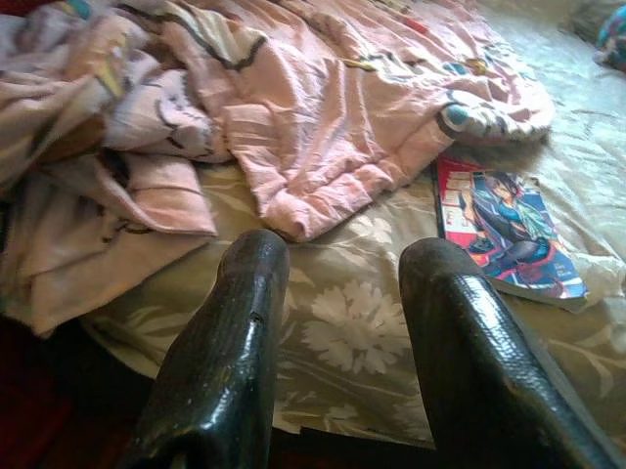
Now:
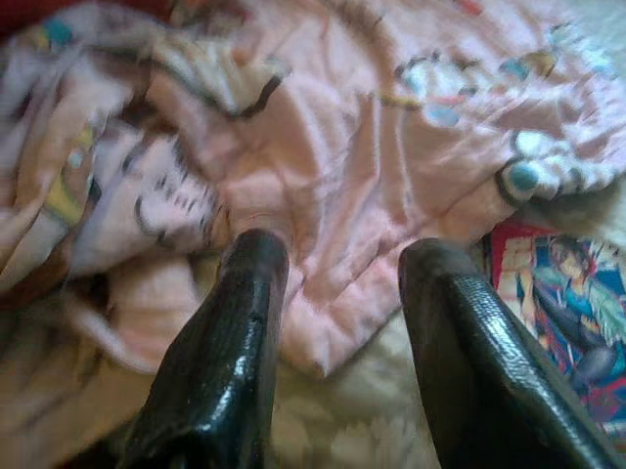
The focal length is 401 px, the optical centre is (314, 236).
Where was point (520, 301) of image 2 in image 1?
[462, 208]
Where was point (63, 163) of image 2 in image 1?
[108, 53]
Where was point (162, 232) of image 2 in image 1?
[176, 125]
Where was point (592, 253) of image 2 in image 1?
[518, 183]
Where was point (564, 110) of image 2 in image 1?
[494, 90]
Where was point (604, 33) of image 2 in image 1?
[529, 54]
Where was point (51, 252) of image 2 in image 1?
[98, 110]
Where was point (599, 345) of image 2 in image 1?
[525, 238]
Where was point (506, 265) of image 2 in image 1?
[450, 186]
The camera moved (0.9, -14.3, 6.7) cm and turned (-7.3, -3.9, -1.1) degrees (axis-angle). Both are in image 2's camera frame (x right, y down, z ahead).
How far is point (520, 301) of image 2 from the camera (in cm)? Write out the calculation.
In image 1: (462, 208)
Lens distortion: small
With the camera's turn undone = (462, 208) rotated by (7.3, 3.9, 1.1) degrees = (498, 158)
Parallax in y = 158 − 301 = -143 px
Pixels from centre = 158 − 236 = -78 px
Depth = (focal length × move down − pixels from centre × move ahead) ÷ parallax = (401 × (-14.3) − (-78) × 6.7) ÷ (-143) = (-5734.3 − (-522.6)) ÷ (-143) = -5211.7 ÷ (-143) = 36.4 cm
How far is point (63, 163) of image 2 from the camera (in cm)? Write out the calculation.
In image 1: (108, 53)
Lens distortion: small
With the camera's turn undone = (108, 53) rotated by (7.3, 3.9, 1.1) degrees = (133, -9)
Parallax in y = -9 − 163 = -172 px
Pixels from centre = -9 − 236 = -245 px
Depth = (focal length × move down − pixels from centre × move ahead) ÷ parallax = (401 × (-14.3) − (-245) × 6.7) ÷ (-172) = (-5734.3 − (-1641.5)) ÷ (-172) = -4092.8 ÷ (-172) = 23.8 cm
